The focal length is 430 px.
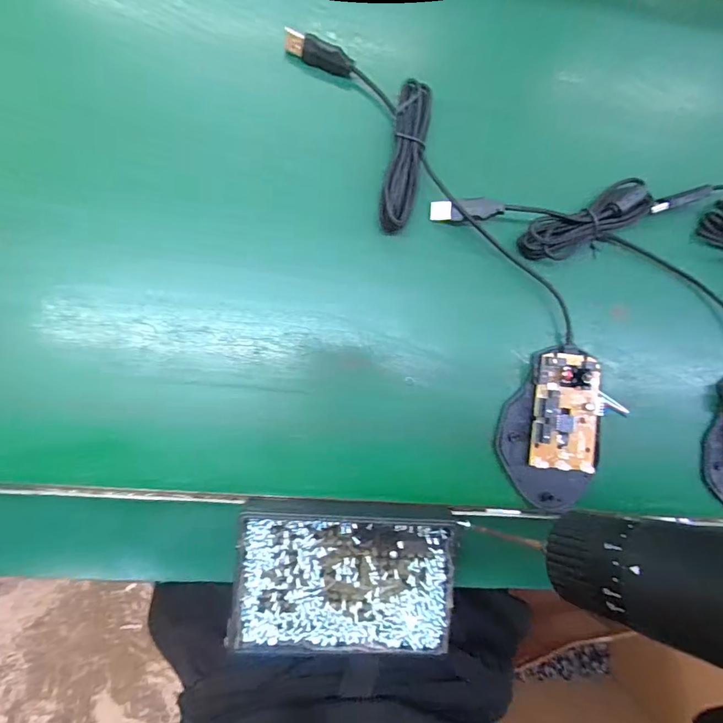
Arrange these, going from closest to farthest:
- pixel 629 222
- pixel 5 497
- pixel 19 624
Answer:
pixel 5 497, pixel 629 222, pixel 19 624

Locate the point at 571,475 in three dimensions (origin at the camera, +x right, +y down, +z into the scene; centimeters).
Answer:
(14.8, 8.0, 30.1)

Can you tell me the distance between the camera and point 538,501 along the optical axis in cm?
30.2

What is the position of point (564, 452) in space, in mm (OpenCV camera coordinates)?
(139, 63, 294)

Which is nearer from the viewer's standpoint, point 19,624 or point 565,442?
point 565,442

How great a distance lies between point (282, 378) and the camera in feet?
0.938

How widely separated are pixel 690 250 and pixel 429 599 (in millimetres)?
314

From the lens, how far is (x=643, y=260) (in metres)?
0.311

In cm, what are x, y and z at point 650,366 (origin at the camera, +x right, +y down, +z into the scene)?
(21.5, 0.4, 31.9)

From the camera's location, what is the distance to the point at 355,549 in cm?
28.0

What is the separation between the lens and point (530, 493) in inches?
11.85

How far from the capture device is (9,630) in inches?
36.80

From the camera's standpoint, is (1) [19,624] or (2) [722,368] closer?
(2) [722,368]

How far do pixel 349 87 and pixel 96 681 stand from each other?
1.247 m

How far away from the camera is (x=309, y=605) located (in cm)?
27.7

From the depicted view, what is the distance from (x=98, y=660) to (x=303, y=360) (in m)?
1.084

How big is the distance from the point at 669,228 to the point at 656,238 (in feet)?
0.042

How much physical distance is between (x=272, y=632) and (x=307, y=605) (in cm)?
2.7

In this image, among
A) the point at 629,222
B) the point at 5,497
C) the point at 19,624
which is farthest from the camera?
the point at 19,624

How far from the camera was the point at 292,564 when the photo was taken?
274 millimetres

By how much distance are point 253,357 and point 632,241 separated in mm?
281

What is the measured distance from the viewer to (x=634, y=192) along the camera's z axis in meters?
0.298
